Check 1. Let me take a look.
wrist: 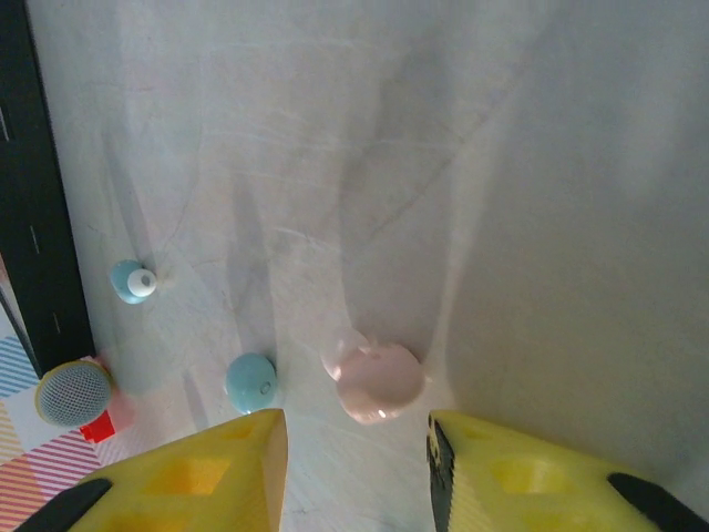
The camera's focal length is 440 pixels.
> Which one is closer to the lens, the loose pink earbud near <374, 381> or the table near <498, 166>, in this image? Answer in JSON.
{"estimate": "table"}
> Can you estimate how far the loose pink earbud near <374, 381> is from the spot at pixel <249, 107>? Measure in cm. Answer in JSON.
{"estimate_cm": 7.4}
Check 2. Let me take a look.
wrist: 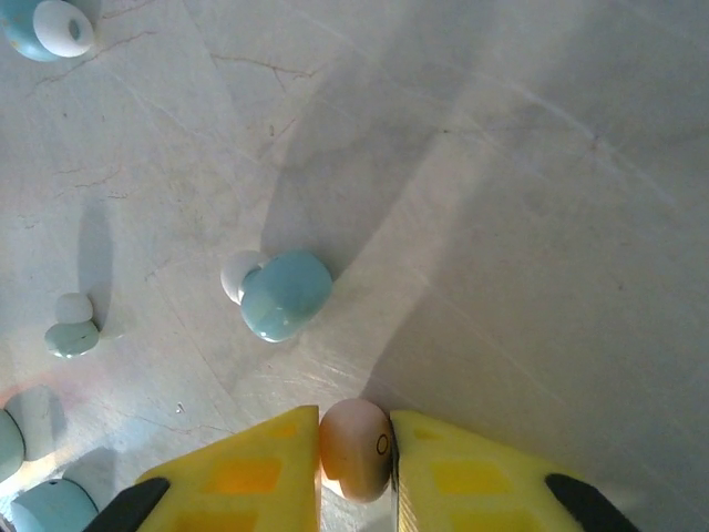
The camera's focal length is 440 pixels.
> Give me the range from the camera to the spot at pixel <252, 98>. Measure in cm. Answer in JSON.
{"estimate_cm": 8.8}
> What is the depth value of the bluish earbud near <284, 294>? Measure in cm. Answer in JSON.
{"estimate_cm": 8.3}
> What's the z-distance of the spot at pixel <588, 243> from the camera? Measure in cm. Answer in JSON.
{"estimate_cm": 6.2}
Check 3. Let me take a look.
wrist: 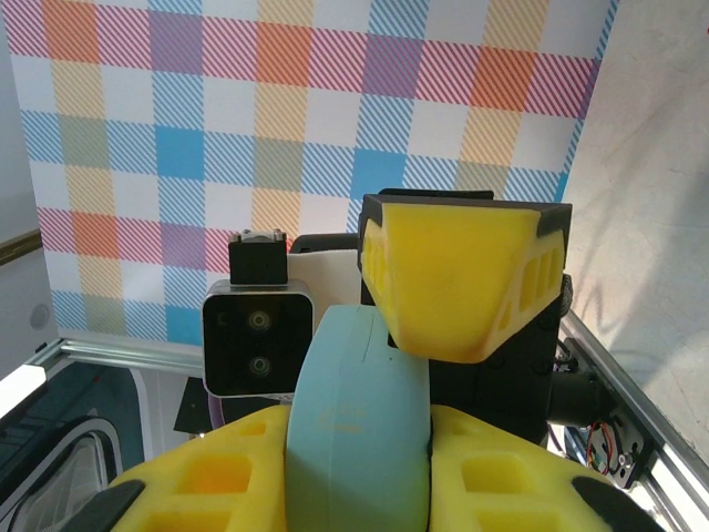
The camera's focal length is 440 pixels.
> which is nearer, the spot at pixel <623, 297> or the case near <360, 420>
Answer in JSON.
{"estimate": "case near <360, 420>"}
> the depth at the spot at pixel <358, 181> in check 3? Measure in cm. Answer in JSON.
{"estimate_cm": 75.5}
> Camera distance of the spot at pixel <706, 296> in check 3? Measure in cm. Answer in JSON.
{"estimate_cm": 37.5}
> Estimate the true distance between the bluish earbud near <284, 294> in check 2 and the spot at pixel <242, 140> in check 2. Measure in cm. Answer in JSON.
{"estimate_cm": 3.6}
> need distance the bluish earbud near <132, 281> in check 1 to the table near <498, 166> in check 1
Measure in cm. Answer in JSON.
{"estimate_cm": 17.5}
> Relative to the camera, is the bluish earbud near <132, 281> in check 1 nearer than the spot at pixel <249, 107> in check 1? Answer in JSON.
{"estimate": false}
